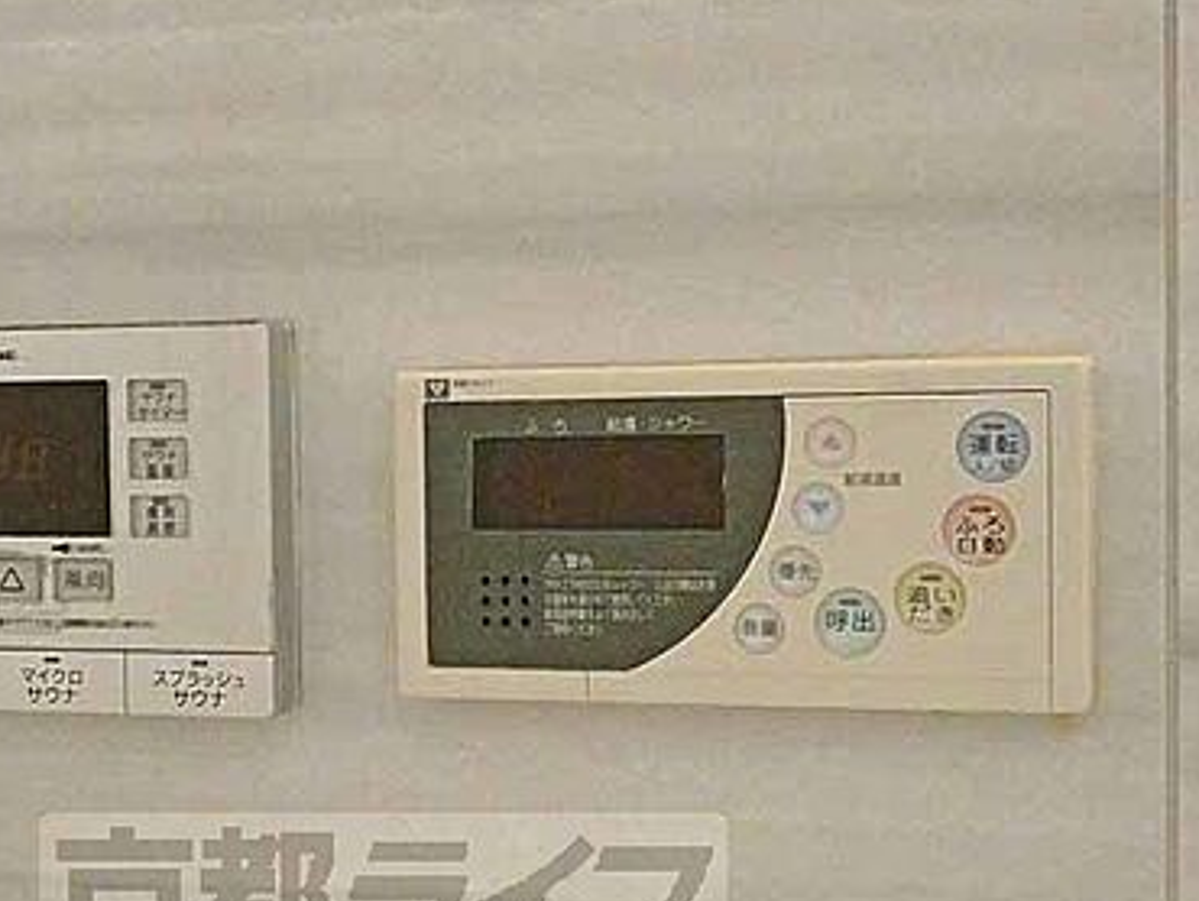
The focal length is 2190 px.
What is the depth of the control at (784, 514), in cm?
65.4
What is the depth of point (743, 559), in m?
0.643
